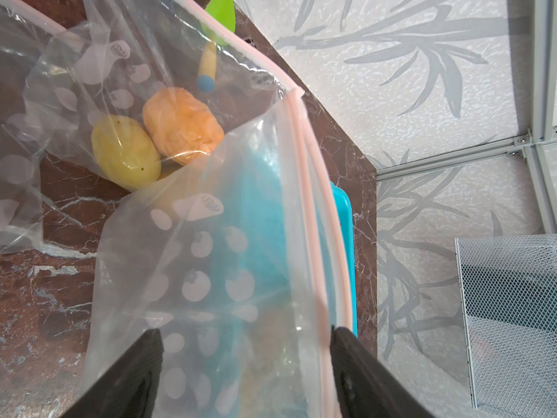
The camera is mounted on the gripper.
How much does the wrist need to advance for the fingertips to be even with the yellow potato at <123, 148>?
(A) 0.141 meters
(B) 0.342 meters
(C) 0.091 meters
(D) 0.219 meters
(A) 0.141 meters
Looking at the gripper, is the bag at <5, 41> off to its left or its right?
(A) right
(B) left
(B) left
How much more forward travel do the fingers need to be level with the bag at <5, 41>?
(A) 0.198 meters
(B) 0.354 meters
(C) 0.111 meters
(A) 0.198 meters
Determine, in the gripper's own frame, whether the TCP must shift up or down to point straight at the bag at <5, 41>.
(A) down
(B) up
(B) up
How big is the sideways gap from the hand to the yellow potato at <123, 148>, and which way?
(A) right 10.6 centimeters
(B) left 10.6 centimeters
(B) left 10.6 centimeters
